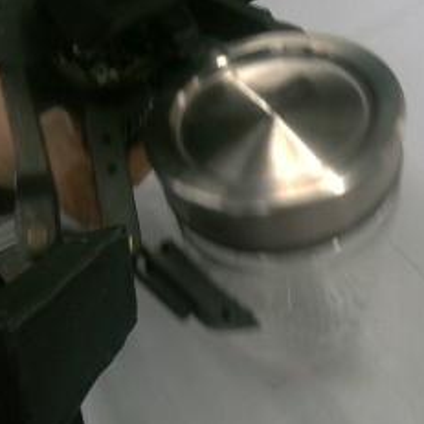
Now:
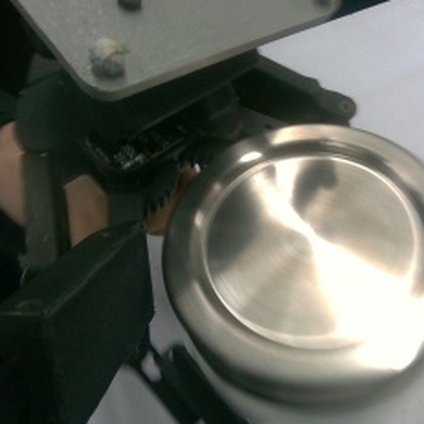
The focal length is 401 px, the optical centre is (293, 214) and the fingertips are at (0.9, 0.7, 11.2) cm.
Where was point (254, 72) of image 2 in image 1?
out of view
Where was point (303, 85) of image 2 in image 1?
[256, 15]
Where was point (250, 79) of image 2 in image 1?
[205, 9]
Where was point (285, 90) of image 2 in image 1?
[239, 20]
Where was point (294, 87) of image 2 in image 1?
[247, 15]
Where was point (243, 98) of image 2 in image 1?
[202, 26]
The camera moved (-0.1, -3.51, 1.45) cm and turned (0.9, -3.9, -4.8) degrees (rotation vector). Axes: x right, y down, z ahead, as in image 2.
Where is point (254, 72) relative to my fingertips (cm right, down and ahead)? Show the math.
Match in image 1: out of view, so can't triangulate
Depth ≈ 14.0 cm
Right of the camera = (x − centre x) × depth ÷ focal length = (254 − 293) × 14.0 ÷ 401 = -1.4 cm
Down from the camera = (y − centre y) × depth ÷ focal length = (72 − 214) × 14.0 ÷ 401 = -5.0 cm
Offset = (right, down, depth) − fingertips = (-1.4, -5.0, 14.0) − (0.9, 0.7, 11.2) = (-2.3, -5.7, 2.8) cm
If I closed now, would that point be between the fingertips? no
